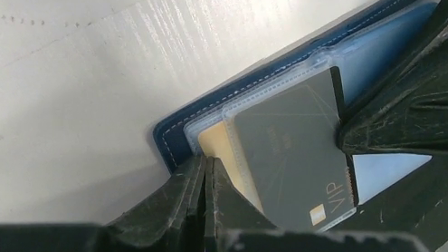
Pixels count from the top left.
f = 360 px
If someone looked at this image through the back of the sheet, on which side of the gold credit card located at (213, 143) would they see the flat dark grey credit card located at (299, 145), right or left?
(A) right
(B) left
(B) left

If you pull the flat dark grey credit card located at (299, 145) toward the centre of the photo, on which side of it are you, left or right?
(A) right
(B) left
(B) left

